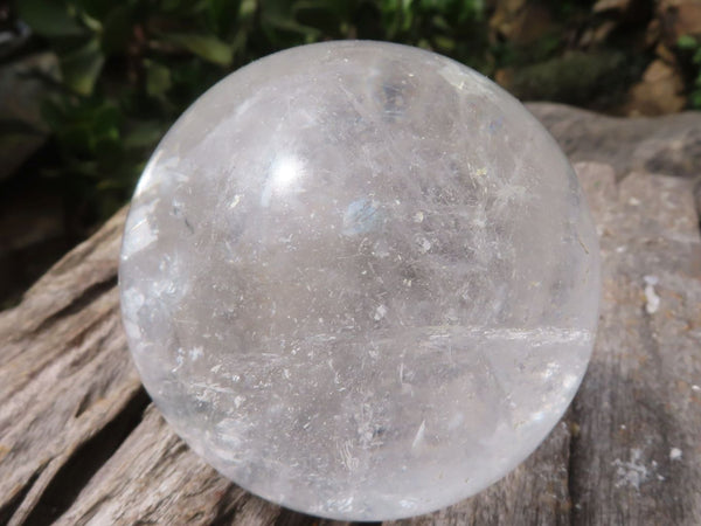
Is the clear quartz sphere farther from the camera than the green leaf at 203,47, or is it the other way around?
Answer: the green leaf
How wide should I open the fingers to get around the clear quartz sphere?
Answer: 7.4 cm
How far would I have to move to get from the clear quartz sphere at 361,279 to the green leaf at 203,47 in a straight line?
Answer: 24.0 cm
